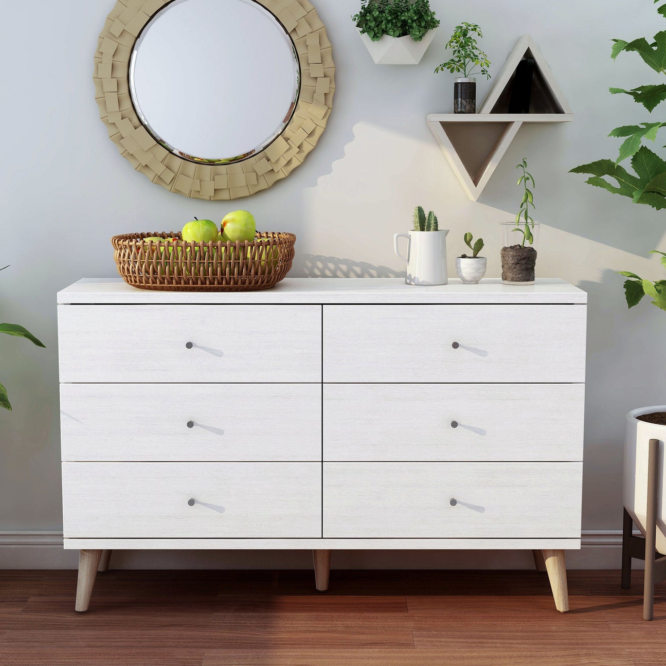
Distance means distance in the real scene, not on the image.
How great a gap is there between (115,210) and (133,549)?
969 millimetres

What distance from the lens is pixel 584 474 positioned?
2298 mm

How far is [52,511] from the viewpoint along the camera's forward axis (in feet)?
7.47

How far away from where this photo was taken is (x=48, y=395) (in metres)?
2.23

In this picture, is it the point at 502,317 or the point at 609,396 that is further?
the point at 609,396

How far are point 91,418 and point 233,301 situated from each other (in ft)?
1.51

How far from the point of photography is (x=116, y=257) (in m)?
1.89

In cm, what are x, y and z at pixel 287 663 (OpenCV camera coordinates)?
(-11, 77, 173)

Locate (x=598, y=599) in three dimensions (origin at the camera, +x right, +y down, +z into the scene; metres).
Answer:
(0.74, 0.74, 2.07)

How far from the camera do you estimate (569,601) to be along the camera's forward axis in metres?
2.06

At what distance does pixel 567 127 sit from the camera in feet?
7.14

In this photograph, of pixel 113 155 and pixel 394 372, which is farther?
pixel 113 155

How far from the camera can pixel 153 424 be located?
185 centimetres

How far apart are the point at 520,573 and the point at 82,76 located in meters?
1.94

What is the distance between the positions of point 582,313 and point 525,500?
19.1 inches

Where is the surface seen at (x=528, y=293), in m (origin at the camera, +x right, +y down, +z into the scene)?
(0.48, -0.09, 1.82)

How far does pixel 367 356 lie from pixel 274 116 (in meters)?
0.79

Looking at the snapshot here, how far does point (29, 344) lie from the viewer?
2.22 metres

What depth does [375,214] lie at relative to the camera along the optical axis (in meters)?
2.20

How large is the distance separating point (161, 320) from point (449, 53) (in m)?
1.11

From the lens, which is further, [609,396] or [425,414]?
[609,396]
